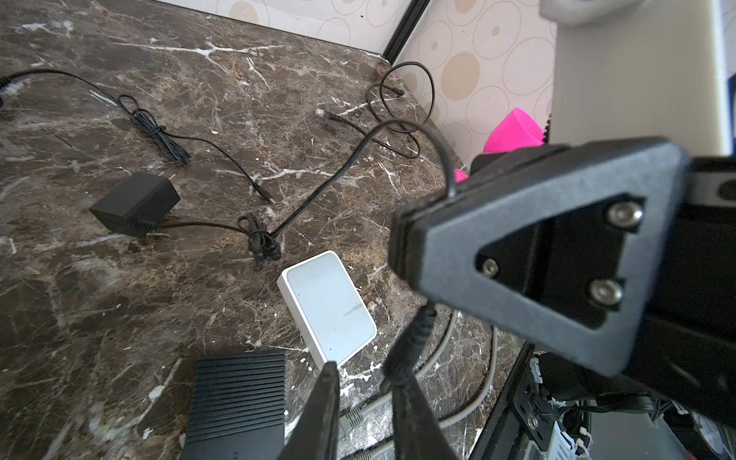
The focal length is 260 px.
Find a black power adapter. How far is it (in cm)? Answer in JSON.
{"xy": [134, 206], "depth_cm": 21.4}
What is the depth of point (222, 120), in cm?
34.0
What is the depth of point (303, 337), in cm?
25.9
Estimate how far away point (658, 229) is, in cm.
7.2
